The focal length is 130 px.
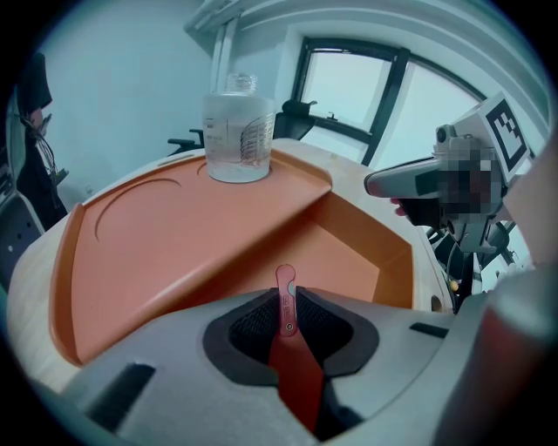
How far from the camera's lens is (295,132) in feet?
2.804

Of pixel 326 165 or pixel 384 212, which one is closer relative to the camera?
pixel 384 212

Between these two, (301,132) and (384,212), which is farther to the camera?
(301,132)

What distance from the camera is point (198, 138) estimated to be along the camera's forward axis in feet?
4.724

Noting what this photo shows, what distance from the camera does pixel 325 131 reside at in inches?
43.79

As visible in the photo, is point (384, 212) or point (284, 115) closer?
point (384, 212)

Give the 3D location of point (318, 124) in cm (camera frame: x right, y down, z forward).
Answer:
(36.2, -97.7, 109.9)

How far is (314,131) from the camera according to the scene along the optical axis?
45.98 inches

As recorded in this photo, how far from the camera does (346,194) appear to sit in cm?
30.0

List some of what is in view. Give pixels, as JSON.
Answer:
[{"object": "jar", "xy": [238, 131]}]

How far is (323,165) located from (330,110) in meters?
1.081

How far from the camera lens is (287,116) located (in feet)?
3.063

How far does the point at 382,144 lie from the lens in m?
0.874

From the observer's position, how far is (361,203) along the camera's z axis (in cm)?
28.6

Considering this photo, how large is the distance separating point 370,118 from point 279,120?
0.800 m

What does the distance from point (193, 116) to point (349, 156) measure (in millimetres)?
1902

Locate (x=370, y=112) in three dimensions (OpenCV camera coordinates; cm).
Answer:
(76.0, -94.5, 80.1)

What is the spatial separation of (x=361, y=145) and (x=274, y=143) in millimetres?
921
